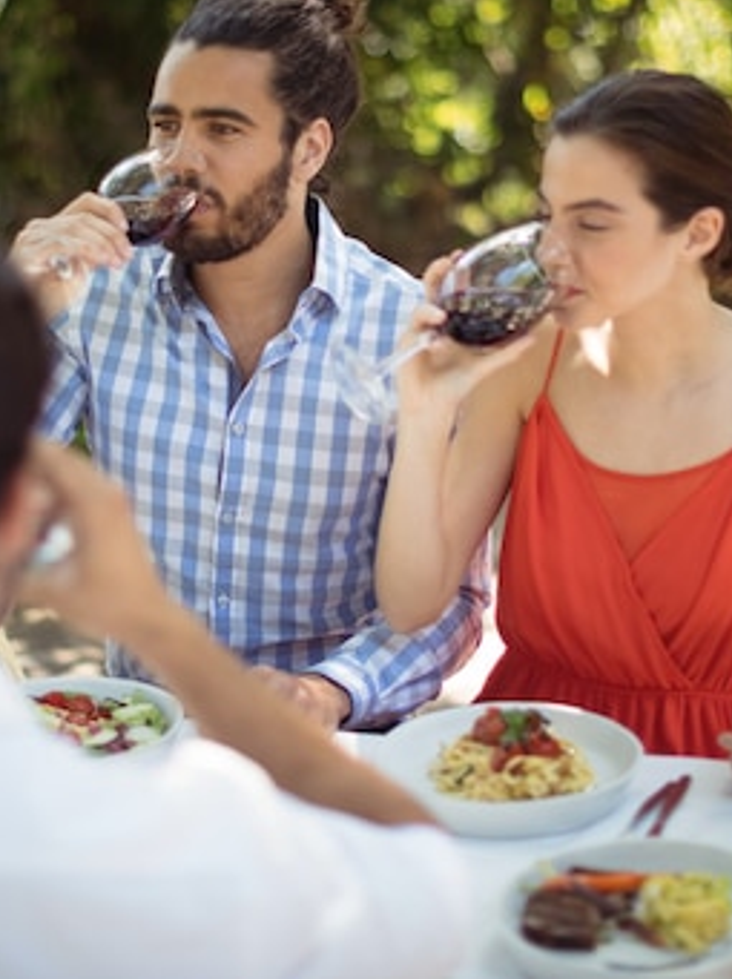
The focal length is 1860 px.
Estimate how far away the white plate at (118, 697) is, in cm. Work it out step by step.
Opposite edges: (37, 711), (190, 724)
Actual span across the line of sight ~ 21.5 cm
Apparent span = sqrt((190 - 37)**2 + (724 - 711)**2) = 154 px
Distance from the camera = focal length * actual span / apparent span = 1860 * 21.5 / 154 = 259.7 cm
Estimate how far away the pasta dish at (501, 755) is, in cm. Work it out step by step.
Opposite edges: (429, 769), (593, 769)
Actual span across the line of sight ~ 19.8 cm
Apparent span = 593 - 429 = 164 px
Distance from the camera = focal length * actual span / apparent span = 1860 * 19.8 / 164 = 224.6 cm
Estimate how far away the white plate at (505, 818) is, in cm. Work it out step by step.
Opposite edges: (366, 757), (642, 757)
Actual span across the line of sight ~ 34.2 cm
Apparent span = 642 - 366 = 276 px
Distance from the camera = focal length * actual span / apparent span = 1860 * 34.2 / 276 = 230.5 cm
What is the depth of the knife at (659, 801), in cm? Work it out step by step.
Opposite edges: (685, 773), (644, 836)
Actual span across the line of sight ~ 8.9 cm
Apparent span = sqrt((685 - 644)**2 + (836 - 773)**2) = 75 px
Distance from the camera = focal length * actual span / apparent span = 1860 * 8.9 / 75 = 220.7 cm
